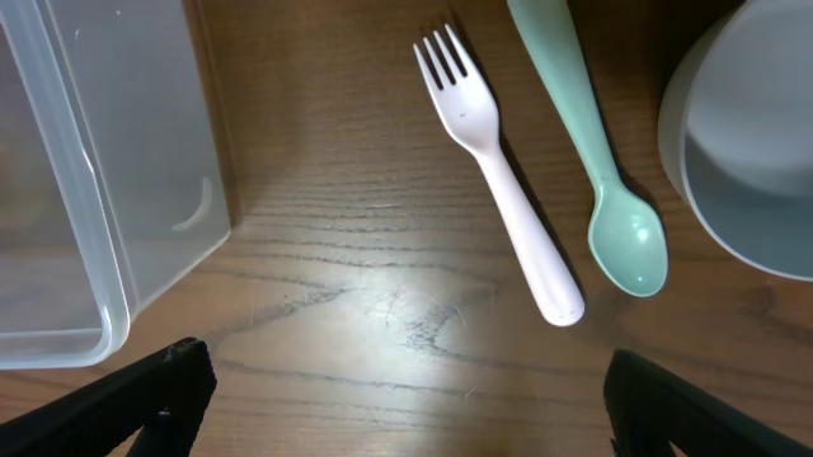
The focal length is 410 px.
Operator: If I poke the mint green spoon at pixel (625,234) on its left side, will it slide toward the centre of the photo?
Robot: No
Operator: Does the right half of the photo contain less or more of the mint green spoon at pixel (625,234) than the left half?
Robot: More
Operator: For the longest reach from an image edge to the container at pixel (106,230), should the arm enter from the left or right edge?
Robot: Right
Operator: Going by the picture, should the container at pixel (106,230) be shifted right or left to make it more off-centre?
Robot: Left
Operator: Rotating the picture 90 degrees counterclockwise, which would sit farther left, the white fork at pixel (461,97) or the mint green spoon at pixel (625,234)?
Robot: The white fork
